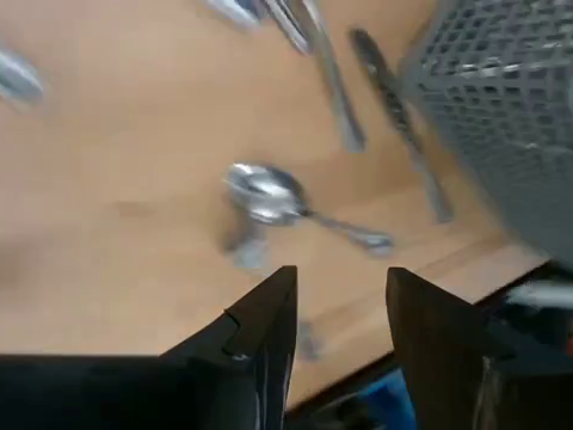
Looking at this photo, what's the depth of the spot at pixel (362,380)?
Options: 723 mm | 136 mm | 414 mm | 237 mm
414 mm
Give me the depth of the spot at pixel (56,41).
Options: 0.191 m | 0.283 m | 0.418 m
0.191 m
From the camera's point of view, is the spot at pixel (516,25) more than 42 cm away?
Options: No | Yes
No
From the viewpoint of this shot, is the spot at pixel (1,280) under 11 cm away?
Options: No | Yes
No
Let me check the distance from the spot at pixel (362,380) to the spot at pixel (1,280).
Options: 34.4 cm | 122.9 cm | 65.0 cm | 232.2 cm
34.4 cm
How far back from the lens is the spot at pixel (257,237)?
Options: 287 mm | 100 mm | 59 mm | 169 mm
287 mm
